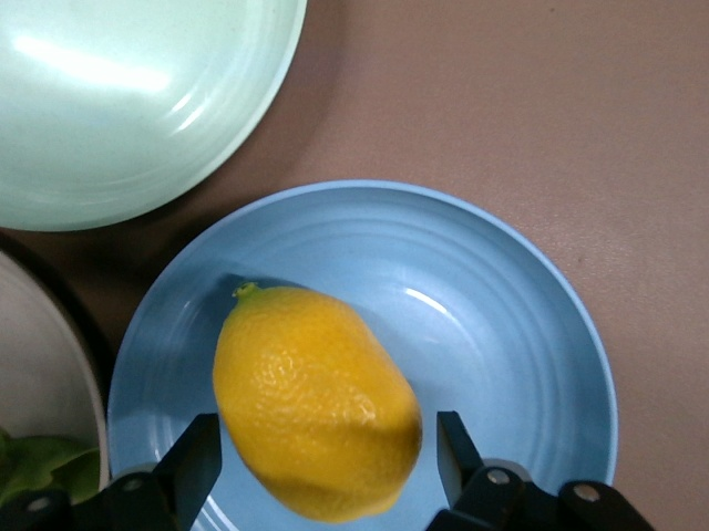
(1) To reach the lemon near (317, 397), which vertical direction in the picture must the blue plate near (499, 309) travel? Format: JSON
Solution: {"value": "down"}
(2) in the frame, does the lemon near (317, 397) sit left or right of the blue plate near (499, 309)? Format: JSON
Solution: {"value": "left"}
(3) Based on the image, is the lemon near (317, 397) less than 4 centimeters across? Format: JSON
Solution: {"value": false}
